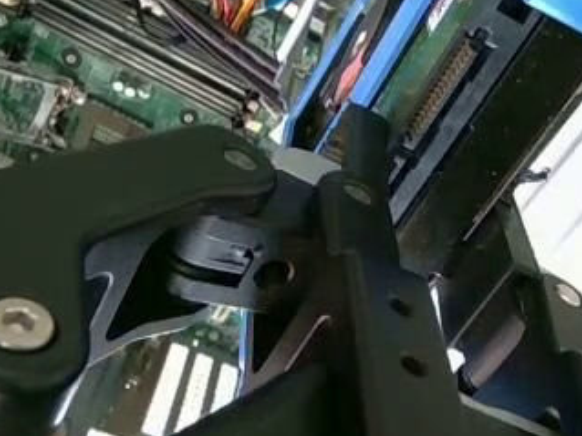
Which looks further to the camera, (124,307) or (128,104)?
(128,104)

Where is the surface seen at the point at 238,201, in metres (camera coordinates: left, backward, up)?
(0.007, -0.104, 0.002)

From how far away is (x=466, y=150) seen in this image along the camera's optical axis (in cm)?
13.4

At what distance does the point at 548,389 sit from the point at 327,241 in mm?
38

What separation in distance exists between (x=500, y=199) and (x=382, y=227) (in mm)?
40

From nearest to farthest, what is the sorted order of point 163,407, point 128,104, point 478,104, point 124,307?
point 124,307
point 478,104
point 128,104
point 163,407

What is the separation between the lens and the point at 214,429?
0.238 ft

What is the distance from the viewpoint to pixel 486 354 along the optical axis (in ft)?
0.402

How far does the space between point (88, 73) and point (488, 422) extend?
0.400 meters

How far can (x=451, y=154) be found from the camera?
0.445 feet

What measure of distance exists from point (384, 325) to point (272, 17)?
0.306m

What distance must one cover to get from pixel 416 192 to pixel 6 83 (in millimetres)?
376

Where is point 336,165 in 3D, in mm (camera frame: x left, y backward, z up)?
(-8, -131, 10)

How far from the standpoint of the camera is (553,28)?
0.118 meters

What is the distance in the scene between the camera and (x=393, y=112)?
0.147 m

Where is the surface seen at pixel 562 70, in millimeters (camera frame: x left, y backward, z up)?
(-47, -122, 26)

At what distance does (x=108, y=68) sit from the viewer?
0.439 meters

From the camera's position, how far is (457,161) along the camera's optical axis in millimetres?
136

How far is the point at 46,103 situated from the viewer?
0.448m

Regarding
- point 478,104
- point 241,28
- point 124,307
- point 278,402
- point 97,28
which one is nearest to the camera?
point 278,402

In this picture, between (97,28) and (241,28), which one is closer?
(241,28)

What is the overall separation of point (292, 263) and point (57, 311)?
4.6 cm

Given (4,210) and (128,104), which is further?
(128,104)
